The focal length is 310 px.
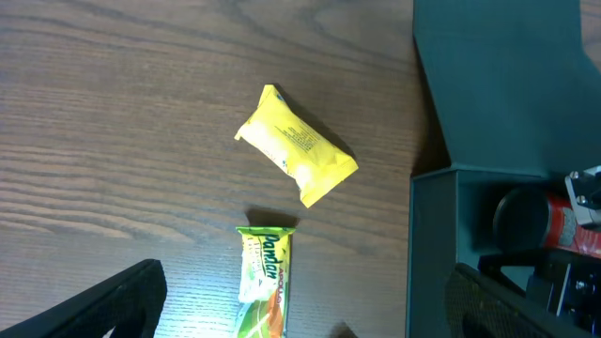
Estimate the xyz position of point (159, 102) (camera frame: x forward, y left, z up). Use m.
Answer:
(0.312, 0.148, 0.068)

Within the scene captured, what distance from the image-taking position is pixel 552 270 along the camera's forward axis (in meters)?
0.19

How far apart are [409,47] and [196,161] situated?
261 millimetres

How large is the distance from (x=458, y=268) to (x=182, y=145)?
28.1cm

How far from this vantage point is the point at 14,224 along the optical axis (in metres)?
0.29

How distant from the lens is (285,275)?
0.925 ft

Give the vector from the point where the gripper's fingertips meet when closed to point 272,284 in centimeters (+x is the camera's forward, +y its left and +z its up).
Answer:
(17.9, 2.6, -6.9)

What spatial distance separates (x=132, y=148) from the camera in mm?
304

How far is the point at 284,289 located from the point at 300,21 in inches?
10.96

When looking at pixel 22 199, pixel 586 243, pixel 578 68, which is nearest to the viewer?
pixel 586 243

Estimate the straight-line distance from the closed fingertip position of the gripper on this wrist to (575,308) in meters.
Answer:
0.20

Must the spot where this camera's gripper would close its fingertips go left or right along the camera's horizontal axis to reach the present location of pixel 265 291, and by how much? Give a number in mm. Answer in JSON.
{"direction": "left", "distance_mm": 33}

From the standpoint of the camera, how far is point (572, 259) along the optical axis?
0.19m

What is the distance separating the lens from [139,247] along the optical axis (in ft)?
0.96

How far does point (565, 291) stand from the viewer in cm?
18.3

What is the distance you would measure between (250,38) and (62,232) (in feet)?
0.89

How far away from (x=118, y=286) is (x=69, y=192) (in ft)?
0.94

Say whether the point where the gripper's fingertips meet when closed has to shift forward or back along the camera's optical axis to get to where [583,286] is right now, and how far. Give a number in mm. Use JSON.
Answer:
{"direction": "forward", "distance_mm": 89}

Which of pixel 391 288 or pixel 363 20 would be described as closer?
pixel 391 288

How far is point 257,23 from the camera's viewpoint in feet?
1.08

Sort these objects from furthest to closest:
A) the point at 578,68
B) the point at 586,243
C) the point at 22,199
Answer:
1. the point at 578,68
2. the point at 22,199
3. the point at 586,243

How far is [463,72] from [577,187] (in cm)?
14.9

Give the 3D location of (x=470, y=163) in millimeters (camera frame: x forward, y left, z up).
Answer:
(241, -133, 4)

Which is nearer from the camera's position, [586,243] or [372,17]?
[586,243]

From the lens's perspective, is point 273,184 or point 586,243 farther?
point 273,184

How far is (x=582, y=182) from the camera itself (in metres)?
0.21

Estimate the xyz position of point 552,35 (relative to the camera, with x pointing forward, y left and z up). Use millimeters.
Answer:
(351, -290, 156)
